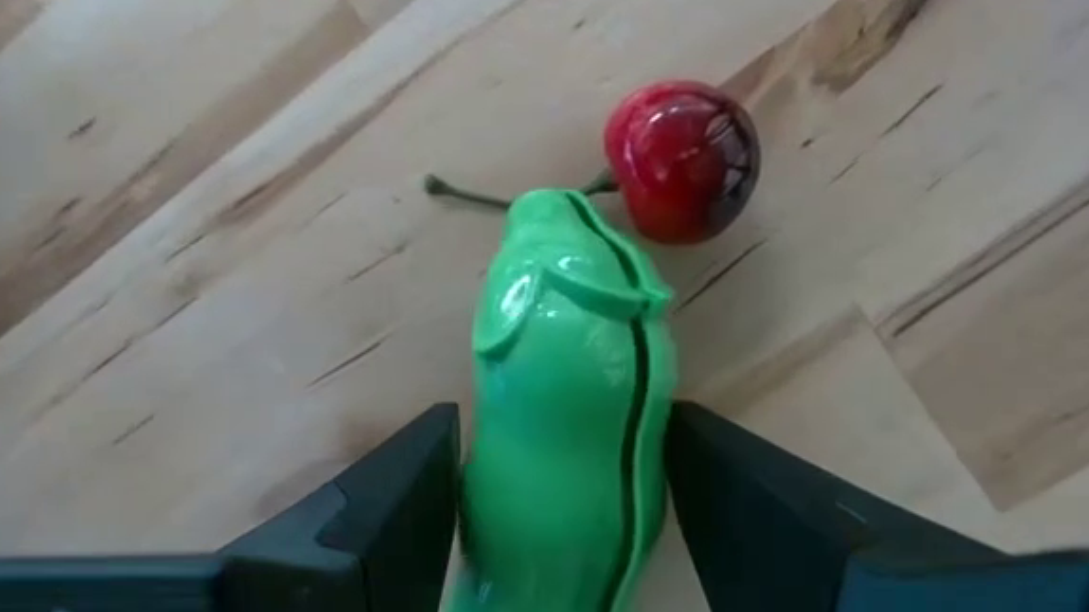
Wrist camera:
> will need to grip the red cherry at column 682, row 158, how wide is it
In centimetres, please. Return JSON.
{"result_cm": 2.2}
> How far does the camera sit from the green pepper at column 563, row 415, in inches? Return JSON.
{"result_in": 3.3}
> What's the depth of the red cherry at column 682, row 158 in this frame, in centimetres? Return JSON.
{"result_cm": 8.9}
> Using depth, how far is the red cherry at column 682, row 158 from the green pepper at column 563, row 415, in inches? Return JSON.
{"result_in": 1.6}
